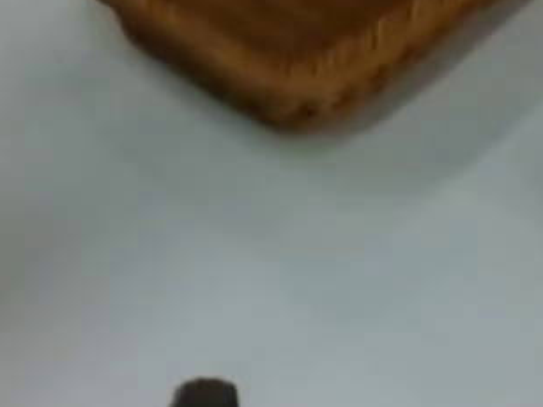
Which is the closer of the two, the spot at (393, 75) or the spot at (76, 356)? Should be the spot at (76, 356).
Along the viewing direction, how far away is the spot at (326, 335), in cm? Around 46.1 centimetres.
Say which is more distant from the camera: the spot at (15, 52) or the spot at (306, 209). That would be the spot at (15, 52).
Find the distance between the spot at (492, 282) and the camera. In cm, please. Around 47.6 centimetres.
